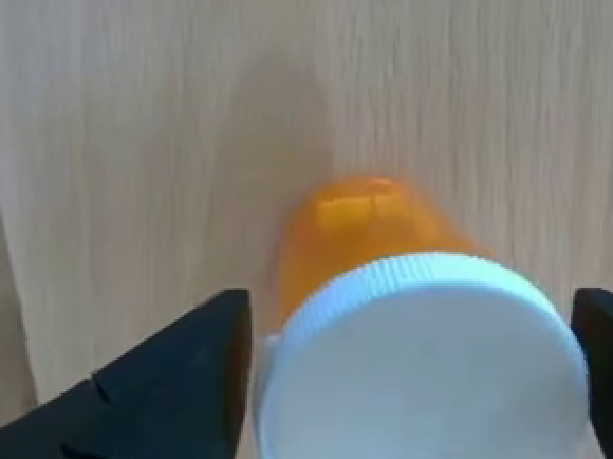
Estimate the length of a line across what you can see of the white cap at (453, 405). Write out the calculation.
Actual size ≈ 4.3 cm
Endpoints: (256, 405), (586, 405)
Size in the image = 586 - 256 = 330 px
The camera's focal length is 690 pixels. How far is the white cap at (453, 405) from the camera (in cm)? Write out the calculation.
Distance = focal length * actual size / size in the image = 690 * 4.3 / 330 = 9.0 cm
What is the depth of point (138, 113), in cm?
14.3
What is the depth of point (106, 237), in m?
0.15
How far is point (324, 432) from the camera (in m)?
0.09
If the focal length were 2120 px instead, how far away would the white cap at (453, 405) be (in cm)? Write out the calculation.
Distance = focal length * actual size / size in the image = 2120 * 4.3 / 330 = 27.6 cm
